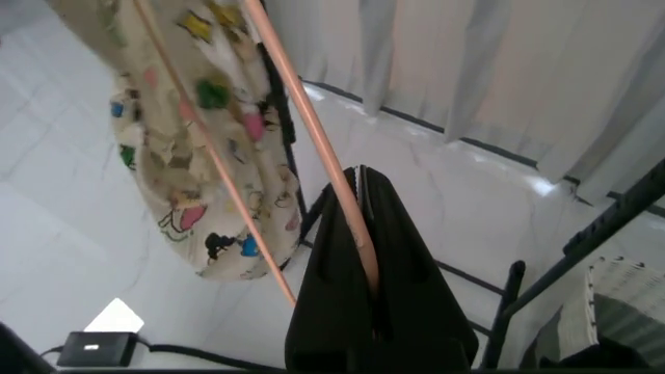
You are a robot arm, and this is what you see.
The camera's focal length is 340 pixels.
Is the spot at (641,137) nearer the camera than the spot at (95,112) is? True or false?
true

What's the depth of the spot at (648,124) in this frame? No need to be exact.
That's 1.0 metres.

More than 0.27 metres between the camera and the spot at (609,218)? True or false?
true

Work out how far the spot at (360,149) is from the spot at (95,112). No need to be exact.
roughly 1.4 metres

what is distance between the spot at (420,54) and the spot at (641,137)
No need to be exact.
Just about 0.8 metres.

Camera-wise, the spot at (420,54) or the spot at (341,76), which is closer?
I'd say the spot at (420,54).

